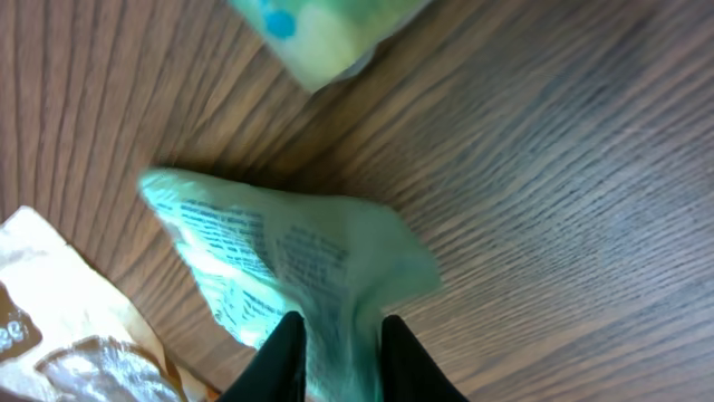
Give me the side offset to the green packet near [261, 243], measured from the fingertips. Reply in plain English.
2.9 cm to the left, roughly.
How far forward, along the gripper's axis, is the green packet near [261, 243] from the tips of the jaws? Reply in plain English.
Roughly 2.7 cm.
